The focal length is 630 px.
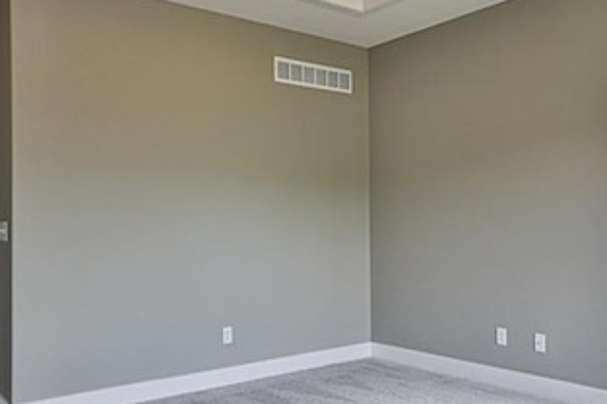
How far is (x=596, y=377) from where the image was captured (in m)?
4.06

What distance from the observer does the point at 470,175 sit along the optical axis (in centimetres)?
494

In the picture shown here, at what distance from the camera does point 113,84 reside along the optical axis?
4.42m

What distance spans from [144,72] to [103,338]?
1894 millimetres

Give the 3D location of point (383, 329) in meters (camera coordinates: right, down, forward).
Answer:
(0.73, 1.17, 5.68)

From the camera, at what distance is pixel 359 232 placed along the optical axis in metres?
5.79

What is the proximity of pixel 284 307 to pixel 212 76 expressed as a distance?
6.44 ft

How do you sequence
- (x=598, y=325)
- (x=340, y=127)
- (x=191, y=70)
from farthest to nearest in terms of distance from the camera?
(x=340, y=127) > (x=191, y=70) > (x=598, y=325)

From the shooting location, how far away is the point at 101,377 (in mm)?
4270

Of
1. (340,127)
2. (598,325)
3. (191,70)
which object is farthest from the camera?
(340,127)

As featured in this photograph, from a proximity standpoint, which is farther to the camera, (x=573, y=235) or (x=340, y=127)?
(x=340, y=127)

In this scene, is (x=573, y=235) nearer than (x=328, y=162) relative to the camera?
Yes

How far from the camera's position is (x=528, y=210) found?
4499 millimetres

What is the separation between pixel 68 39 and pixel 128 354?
2.17m

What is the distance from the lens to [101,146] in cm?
436

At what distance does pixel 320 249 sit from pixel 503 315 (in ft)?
5.45

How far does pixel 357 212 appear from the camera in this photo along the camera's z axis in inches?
228

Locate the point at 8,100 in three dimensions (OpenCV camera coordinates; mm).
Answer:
(-1866, -642, 4058)

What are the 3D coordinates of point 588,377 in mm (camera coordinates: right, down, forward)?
(1912, 1177, 4099)

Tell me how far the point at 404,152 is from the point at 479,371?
1.96m

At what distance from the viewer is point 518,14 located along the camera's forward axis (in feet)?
15.1

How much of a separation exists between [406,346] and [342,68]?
2.56 meters
